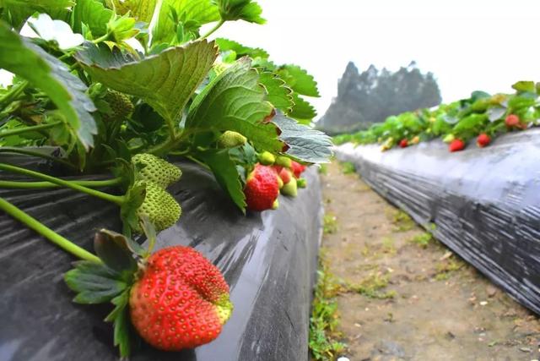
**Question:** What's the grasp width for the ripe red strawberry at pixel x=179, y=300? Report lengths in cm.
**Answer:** 4.2

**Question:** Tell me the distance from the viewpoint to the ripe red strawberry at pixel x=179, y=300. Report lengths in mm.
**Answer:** 260

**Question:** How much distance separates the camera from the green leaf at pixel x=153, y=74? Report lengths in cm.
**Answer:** 27.3

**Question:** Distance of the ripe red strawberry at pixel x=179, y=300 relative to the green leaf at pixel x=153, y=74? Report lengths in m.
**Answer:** 0.096

